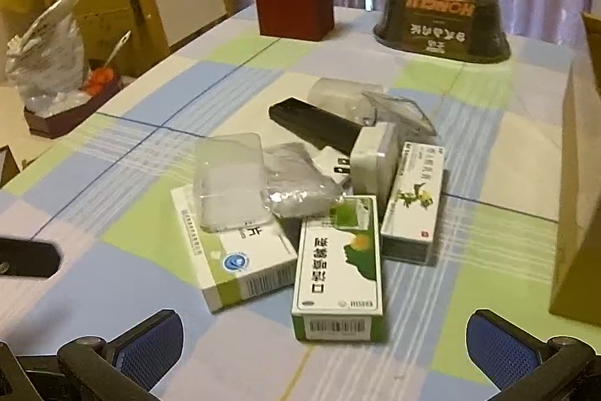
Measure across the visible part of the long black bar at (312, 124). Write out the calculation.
Physical span ~ 3.7 cm
Opposite edges: (306, 141), (319, 108)
Span in the image = sqrt((319 - 306)**2 + (141 - 108)**2) = 35 px
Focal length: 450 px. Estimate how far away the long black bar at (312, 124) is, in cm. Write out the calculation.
Depth = focal length * physical span / span in the image = 450 * 3.7 / 35 = 47.6 cm
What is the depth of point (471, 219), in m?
0.361
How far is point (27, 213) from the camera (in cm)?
39.0
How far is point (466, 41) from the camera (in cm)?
57.5
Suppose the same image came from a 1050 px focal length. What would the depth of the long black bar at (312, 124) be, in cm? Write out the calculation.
Depth = focal length * physical span / span in the image = 1050 * 3.7 / 35 = 111.0 cm
